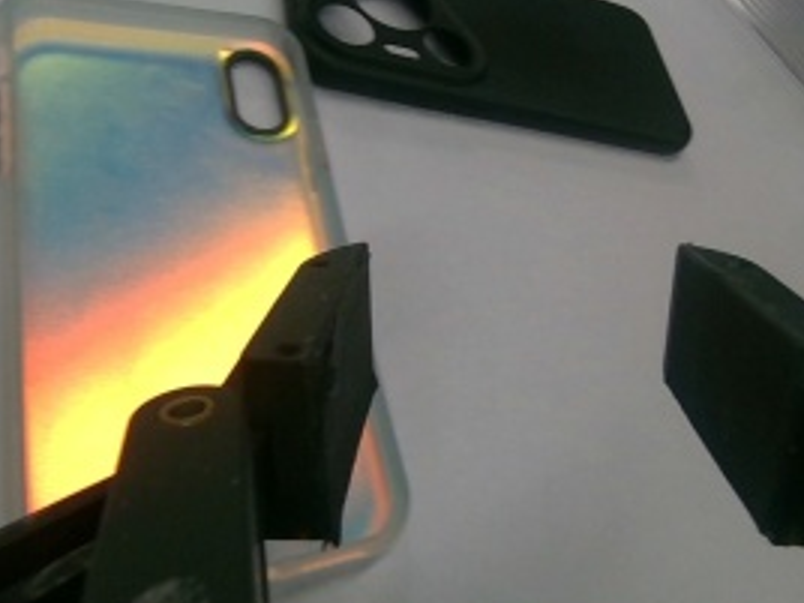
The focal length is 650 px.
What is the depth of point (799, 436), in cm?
7.4
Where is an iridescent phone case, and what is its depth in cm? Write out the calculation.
Location: (175, 205)
Endpoints: (17, 249), (341, 233)
Apparent size = √((341 − 17)² + (249 − 233)²) = 324 px
Real size ≈ 7.4 cm
Depth = focal length × real size ÷ apparent size = 650 × 7.4 ÷ 324 = 14.8 cm
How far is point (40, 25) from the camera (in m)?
0.17
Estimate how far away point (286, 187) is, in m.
0.18
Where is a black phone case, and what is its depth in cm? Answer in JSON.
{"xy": [532, 55], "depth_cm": 24.1}
